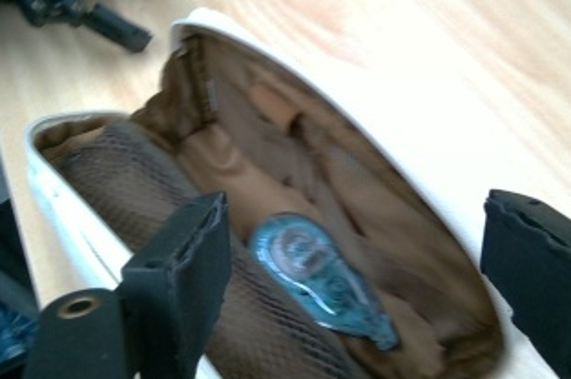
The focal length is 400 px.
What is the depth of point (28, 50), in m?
0.305
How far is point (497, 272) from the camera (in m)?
0.092
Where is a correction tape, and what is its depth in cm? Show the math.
Location: (323, 277)
Opposite edges: (268, 221), (390, 349)
Size in the image = √((390 − 268)² + (349 − 221)²) = 177 px
True size ≈ 9.1 cm
Distance = focal length × true size ÷ size in the image = 400 × 9.1 ÷ 177 = 20.6 cm
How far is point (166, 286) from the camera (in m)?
0.065
